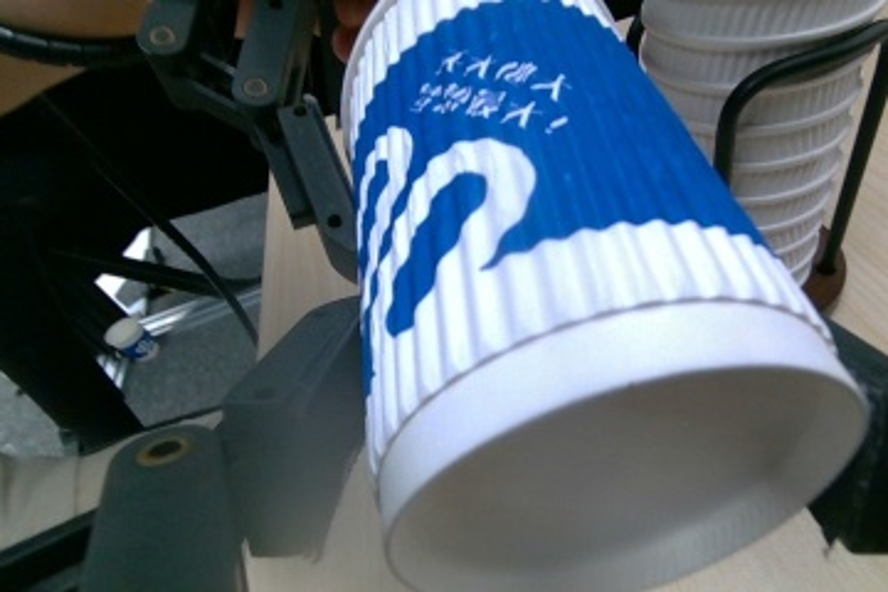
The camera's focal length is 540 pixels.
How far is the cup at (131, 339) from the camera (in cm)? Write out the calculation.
True span: about 11.0 cm
Edges: (115, 323), (150, 358)
Span in pixels = sqrt((150 - 115)^2 + (358 - 323)^2) = 49 px
Depth = focal length * true span / span in pixels = 540 * 11.0 / 49 = 121.2 cm
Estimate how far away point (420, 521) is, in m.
0.068
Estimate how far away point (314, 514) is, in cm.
7.1
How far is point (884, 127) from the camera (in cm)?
33.5
